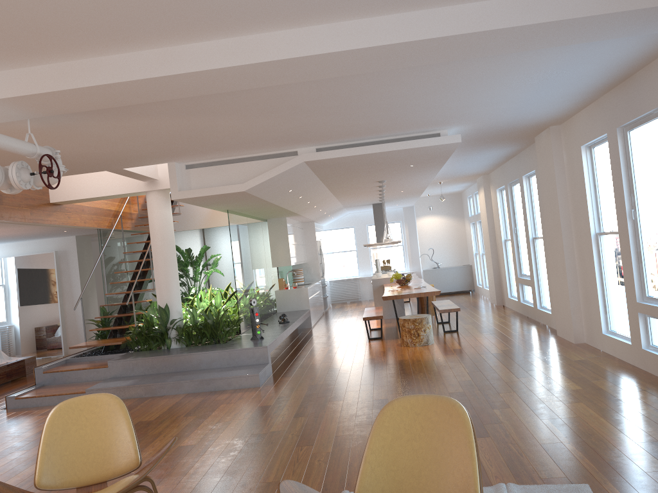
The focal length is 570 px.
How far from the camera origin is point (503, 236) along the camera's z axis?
36.5ft

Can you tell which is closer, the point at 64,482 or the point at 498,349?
the point at 64,482

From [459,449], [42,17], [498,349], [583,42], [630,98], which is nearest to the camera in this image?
[459,449]

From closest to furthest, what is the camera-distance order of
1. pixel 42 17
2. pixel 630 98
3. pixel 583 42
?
pixel 42 17
pixel 583 42
pixel 630 98

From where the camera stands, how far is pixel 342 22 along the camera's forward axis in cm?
340

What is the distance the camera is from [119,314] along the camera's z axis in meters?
8.88

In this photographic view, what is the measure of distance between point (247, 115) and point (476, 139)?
361cm

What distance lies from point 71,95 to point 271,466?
9.26 ft

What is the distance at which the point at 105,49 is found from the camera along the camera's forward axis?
11.2 ft

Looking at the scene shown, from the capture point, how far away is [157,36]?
131 inches

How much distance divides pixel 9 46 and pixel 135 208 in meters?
7.87

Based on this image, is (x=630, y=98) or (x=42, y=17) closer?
(x=42, y=17)

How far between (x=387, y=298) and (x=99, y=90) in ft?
19.0

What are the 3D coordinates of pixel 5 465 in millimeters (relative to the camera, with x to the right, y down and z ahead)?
(-2644, 1788, 4656)

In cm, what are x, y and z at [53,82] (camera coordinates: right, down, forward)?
(-172, -102, 356)

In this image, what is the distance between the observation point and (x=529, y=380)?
550 cm

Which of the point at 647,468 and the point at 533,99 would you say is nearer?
the point at 647,468

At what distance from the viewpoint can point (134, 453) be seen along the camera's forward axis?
10.7ft

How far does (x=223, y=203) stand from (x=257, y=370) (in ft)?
7.64

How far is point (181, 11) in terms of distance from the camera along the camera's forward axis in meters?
3.03

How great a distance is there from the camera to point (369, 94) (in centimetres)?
472

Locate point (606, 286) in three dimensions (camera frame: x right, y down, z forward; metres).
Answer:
(3.09, 0.45, 6.33)

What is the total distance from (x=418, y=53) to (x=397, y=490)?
256 cm
